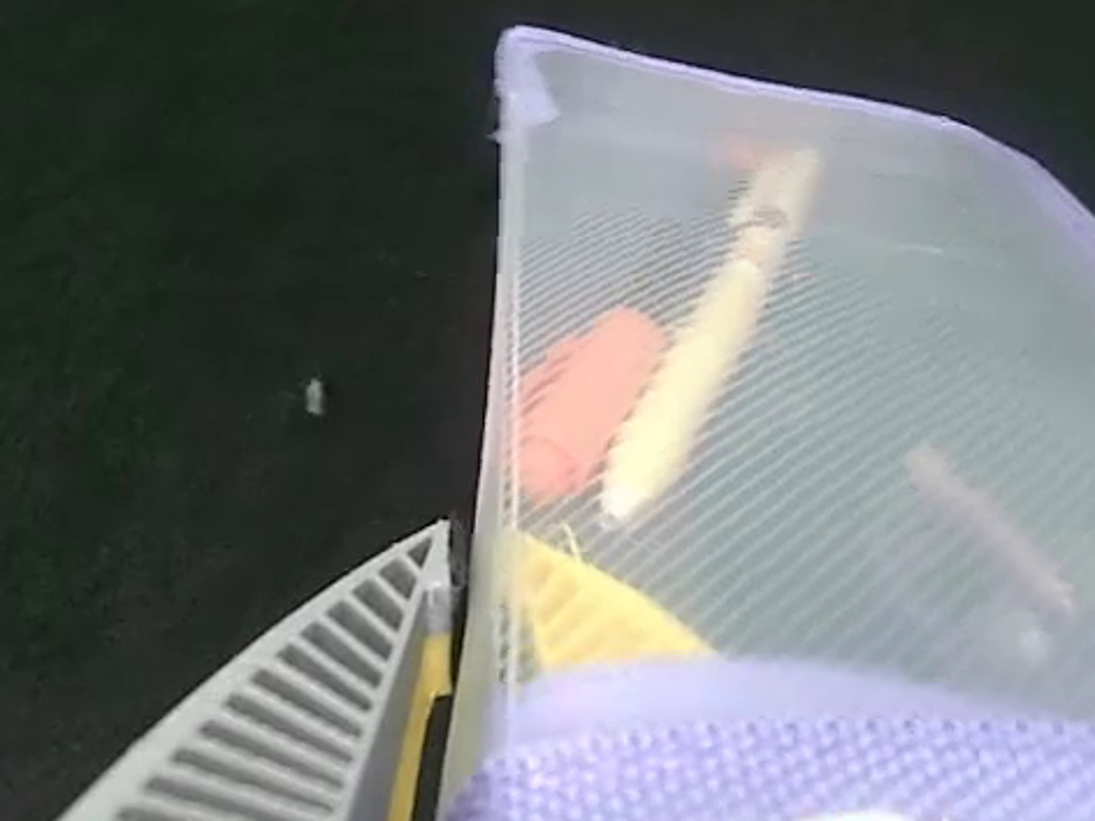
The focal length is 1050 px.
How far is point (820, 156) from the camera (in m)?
0.27
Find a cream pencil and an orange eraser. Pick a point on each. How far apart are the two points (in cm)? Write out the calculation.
Cream pencil: at (701, 351), depth ≈ 22.8 cm
Orange eraser: at (571, 395), depth ≈ 21.1 cm
Difference in the image plane ≈ 2.9 cm
Depth difference = 22.8 - 21.1 = 1.7 cm
Distance = √(difference in the image plane² + depth difference²) = √(2.9² + 1.7²) = 3.4 cm
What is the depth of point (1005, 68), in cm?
27.7
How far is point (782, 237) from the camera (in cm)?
25.6
